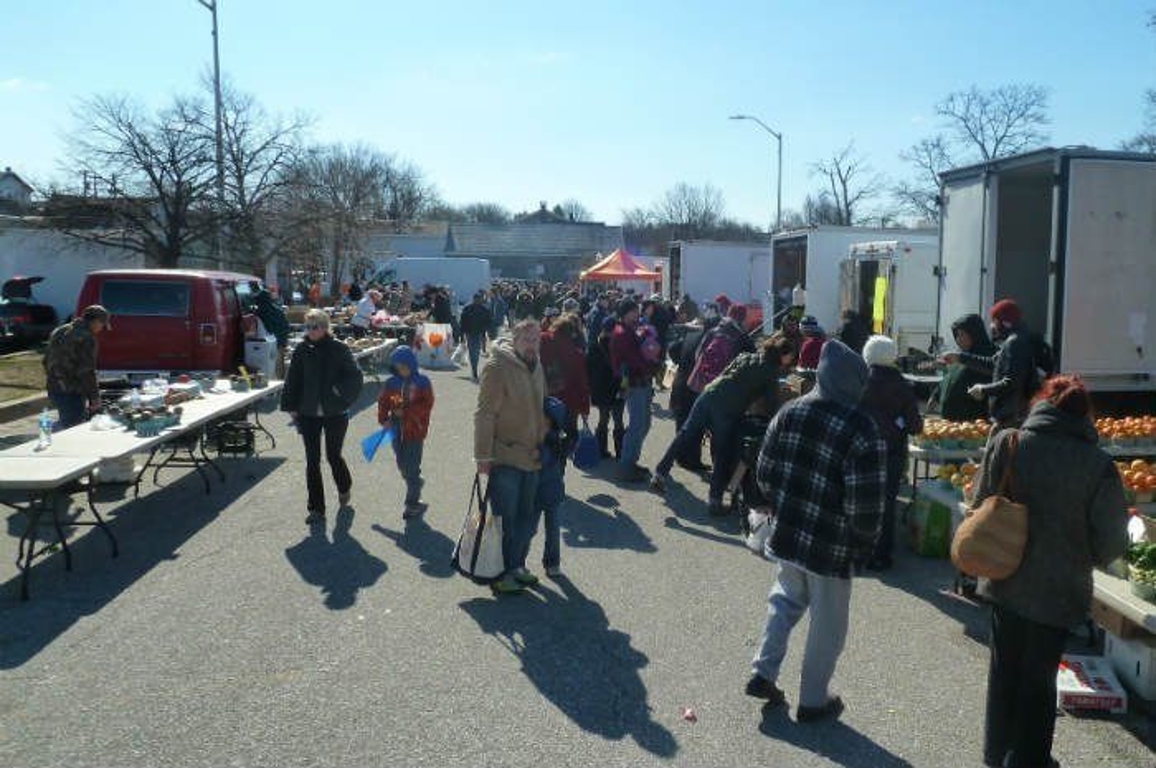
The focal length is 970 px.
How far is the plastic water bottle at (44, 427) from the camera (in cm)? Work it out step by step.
Opposite edges: (47, 408), (43, 450)
Real span ≈ 33.4 cm
Span in pixels = √((47 - 43)² + (450 - 408)²) = 42 px
Distance from the camera = focal length · real span / span in pixels = 970 · 33.4 / 42 = 771.4 cm
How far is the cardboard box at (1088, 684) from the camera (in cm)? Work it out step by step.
Opposite edges: (1056, 691), (1126, 691)
Real span ≈ 34.7 cm
Span in pixels = 1126 - 1056 = 70 px
Distance from the camera = focal length · real span / span in pixels = 970 · 34.7 / 70 = 480.8 cm
